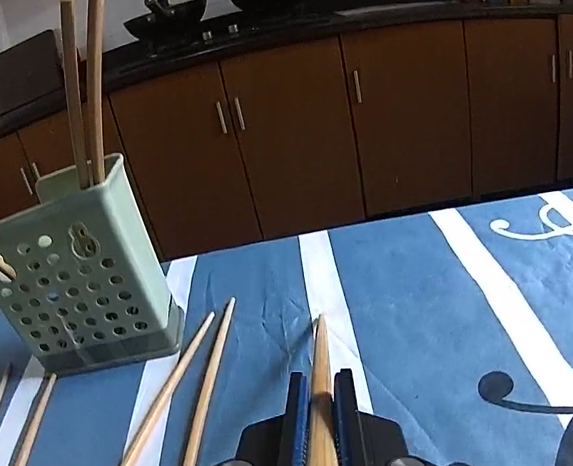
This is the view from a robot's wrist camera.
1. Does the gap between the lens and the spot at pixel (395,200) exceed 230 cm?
no
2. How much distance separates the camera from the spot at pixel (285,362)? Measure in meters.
0.285 m
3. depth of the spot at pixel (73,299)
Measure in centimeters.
28.2 cm
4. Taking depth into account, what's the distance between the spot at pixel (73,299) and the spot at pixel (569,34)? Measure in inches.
65.3 in
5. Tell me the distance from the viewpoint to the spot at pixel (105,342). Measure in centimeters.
30.4 cm
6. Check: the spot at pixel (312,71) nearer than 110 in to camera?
yes
